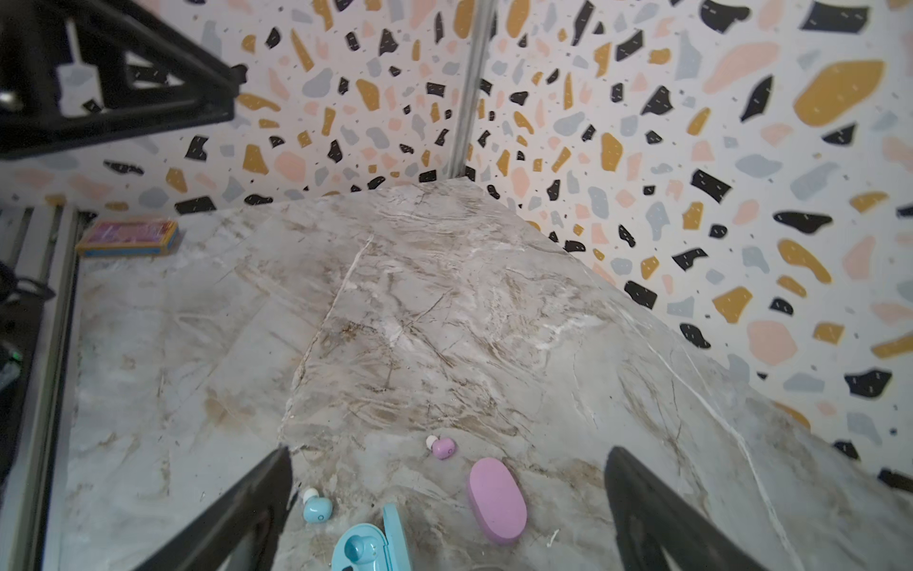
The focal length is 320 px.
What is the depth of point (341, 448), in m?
0.300
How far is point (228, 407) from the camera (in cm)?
30.8
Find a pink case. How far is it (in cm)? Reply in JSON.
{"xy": [496, 498], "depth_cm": 26.9}
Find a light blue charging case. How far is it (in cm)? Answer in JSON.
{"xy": [366, 550], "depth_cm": 23.9}
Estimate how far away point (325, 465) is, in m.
0.287
